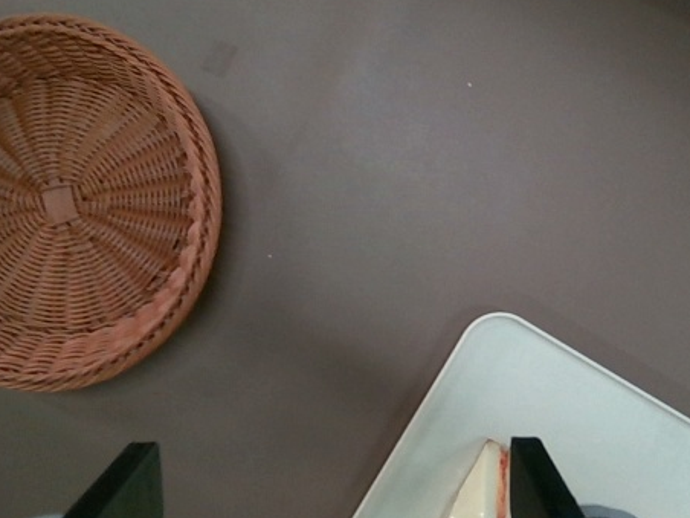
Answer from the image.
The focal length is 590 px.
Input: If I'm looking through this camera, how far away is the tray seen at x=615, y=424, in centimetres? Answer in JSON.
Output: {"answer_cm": 48.8}
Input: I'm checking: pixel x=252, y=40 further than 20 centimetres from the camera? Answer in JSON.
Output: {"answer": true}
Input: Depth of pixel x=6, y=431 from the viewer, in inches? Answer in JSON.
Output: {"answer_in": 21.2}
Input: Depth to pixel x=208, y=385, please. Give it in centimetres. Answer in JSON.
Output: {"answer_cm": 52.1}
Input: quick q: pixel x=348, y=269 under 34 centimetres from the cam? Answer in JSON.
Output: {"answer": false}
